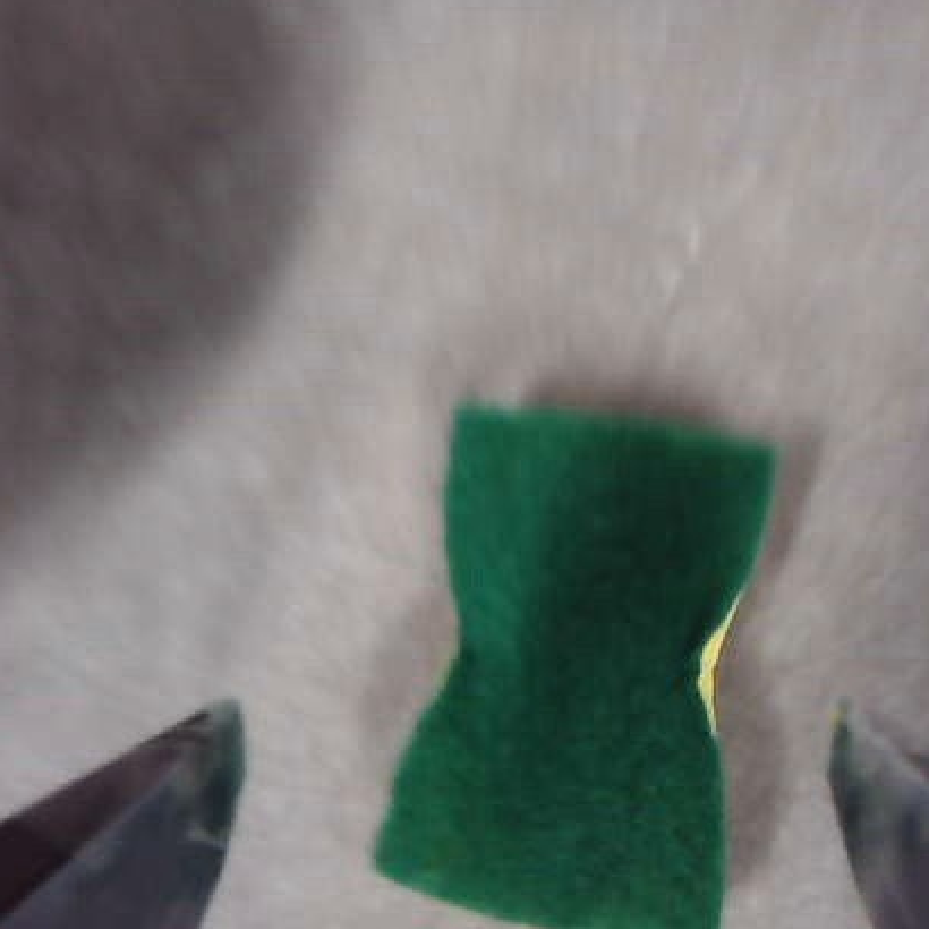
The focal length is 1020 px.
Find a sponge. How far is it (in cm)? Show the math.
Position in the image: (581, 671)
Opposite edges: (543, 927), (604, 414)
Apparent size = sqrt((604 - 543)^2 + (927 - 414)^2) = 517 px
True size ≈ 9.9 cm
Distance = focal length * true size / apparent size = 1020 * 9.9 / 517 = 19.5 cm
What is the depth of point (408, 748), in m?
0.204
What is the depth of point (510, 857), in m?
0.194
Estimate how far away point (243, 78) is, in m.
0.270
